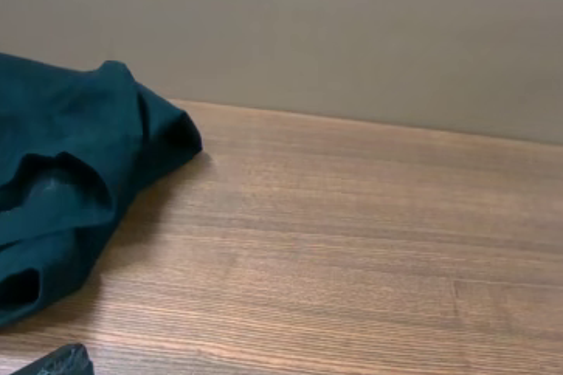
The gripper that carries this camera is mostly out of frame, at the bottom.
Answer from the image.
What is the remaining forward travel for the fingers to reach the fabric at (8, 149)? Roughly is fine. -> around 11in
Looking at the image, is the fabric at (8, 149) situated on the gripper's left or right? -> left
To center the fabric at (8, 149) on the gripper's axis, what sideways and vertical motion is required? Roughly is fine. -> 10in left, 3in down
